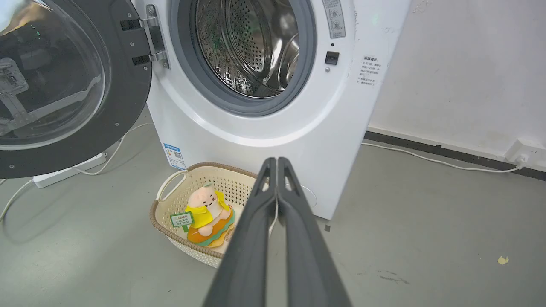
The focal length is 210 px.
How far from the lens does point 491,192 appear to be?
764 mm

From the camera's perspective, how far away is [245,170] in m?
0.631

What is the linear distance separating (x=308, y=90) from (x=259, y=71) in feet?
1.529

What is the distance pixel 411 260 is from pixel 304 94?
552 millimetres

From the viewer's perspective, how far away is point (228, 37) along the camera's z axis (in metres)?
0.654

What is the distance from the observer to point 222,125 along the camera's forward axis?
0.584 metres

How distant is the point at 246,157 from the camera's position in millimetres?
598

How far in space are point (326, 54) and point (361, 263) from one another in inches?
21.30

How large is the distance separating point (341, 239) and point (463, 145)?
28.40 inches

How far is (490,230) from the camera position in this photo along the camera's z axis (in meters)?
0.636

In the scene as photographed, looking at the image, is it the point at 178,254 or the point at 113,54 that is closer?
the point at 113,54

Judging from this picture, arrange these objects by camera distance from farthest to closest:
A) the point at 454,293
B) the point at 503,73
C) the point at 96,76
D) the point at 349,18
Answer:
1. the point at 503,73
2. the point at 454,293
3. the point at 96,76
4. the point at 349,18

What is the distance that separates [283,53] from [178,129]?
46.3 cm

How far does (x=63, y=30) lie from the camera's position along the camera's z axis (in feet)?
1.151

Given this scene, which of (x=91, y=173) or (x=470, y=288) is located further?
(x=91, y=173)

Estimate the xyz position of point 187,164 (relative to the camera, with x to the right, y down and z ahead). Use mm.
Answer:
(-295, 50, 735)

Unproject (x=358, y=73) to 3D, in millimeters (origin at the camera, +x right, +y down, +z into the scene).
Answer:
(153, -136, 363)

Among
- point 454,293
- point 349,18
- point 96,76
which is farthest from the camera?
point 454,293

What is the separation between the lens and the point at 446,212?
0.694 meters

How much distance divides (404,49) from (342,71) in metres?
0.561

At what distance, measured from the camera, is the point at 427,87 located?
796mm

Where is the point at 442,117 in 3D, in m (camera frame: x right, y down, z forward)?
(0.703, -0.137, 0.834)

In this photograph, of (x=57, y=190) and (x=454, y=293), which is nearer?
(x=454, y=293)
